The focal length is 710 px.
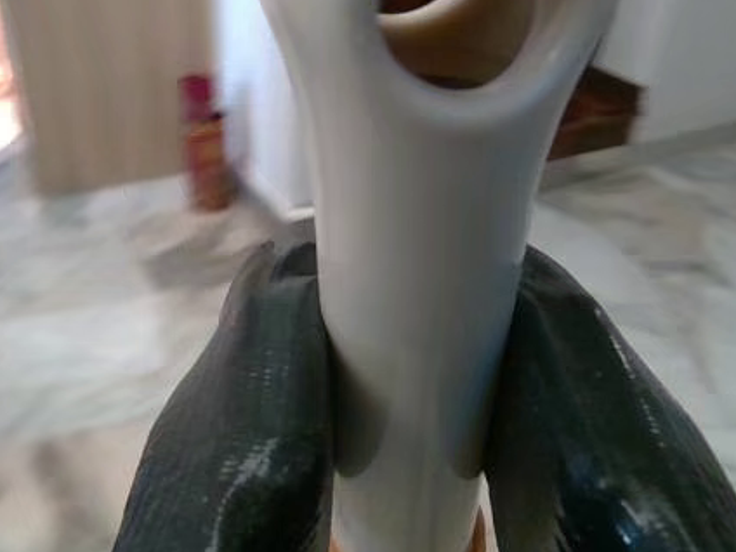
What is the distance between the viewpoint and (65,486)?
967 millimetres

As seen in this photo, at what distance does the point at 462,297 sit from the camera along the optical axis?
66mm

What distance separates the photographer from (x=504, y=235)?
0.065 m

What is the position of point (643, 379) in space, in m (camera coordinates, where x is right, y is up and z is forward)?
(0.026, -0.010, 0.068)

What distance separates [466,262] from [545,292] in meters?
0.018

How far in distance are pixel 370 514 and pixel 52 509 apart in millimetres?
987

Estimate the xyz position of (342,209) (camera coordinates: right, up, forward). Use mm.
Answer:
(-2, 6, 62)

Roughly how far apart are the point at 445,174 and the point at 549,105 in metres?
0.012

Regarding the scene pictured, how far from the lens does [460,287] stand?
0.215 ft

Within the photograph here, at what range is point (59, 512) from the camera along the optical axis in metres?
0.937

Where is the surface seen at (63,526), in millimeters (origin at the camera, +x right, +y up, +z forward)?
(-395, -324, 922)

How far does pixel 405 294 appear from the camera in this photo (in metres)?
0.065

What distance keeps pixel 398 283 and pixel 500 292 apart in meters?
0.011

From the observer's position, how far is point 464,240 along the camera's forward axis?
6.3cm

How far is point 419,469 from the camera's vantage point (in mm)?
82

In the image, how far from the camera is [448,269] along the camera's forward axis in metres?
0.064
